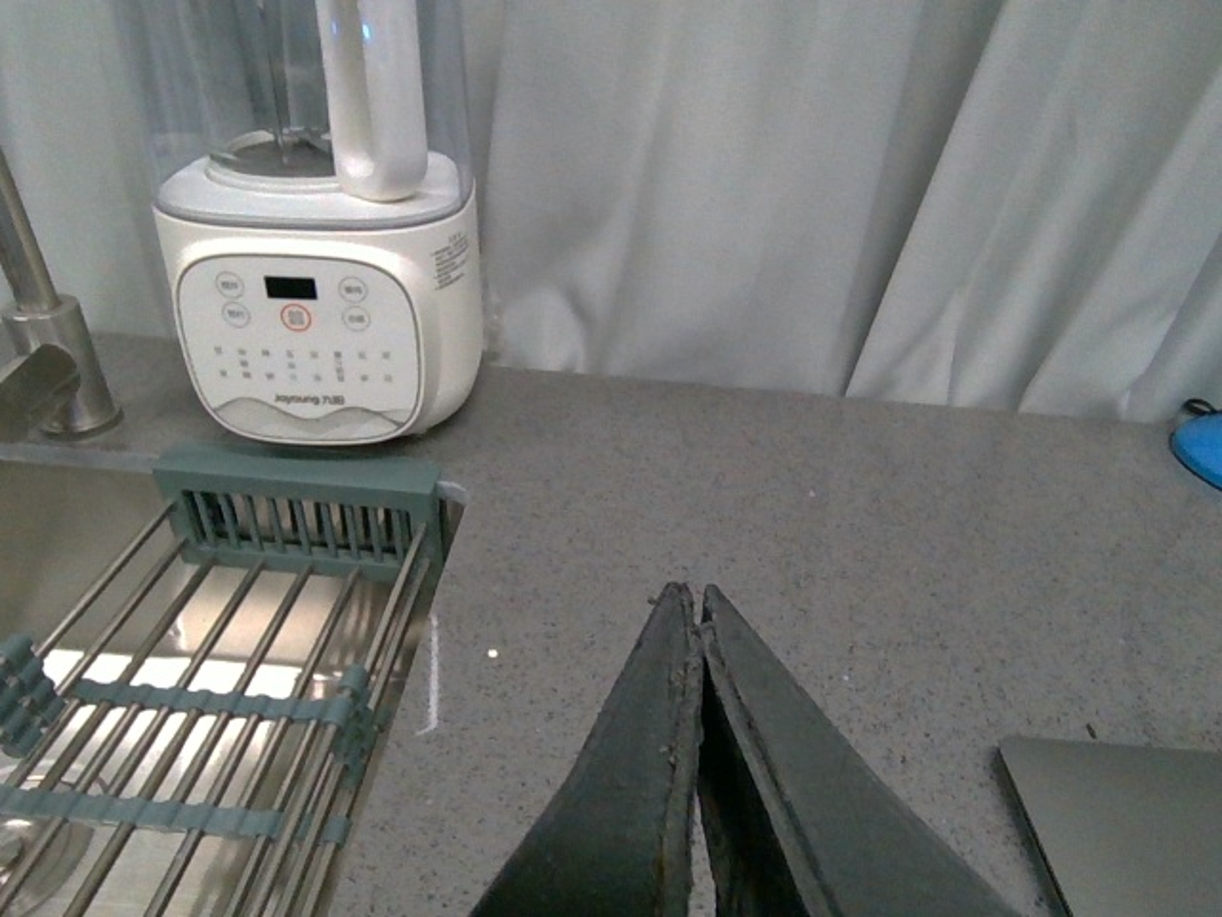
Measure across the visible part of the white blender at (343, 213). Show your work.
Actual size ≈ 19.1 cm
Opposite edges: (159, 229), (473, 203)
Size in the image = √((473 − 159)² + (229 − 203)²) = 315 px
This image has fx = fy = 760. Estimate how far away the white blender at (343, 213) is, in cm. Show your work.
Depth = focal length × actual size / size in the image = 760 × 19.1 / 315 = 46.1 cm
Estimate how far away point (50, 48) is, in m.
0.55
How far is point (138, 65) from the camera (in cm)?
54.9
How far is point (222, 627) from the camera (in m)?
0.49
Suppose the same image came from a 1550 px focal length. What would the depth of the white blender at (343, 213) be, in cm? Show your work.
Depth = focal length × actual size / size in the image = 1550 × 19.1 / 315 = 94.0 cm
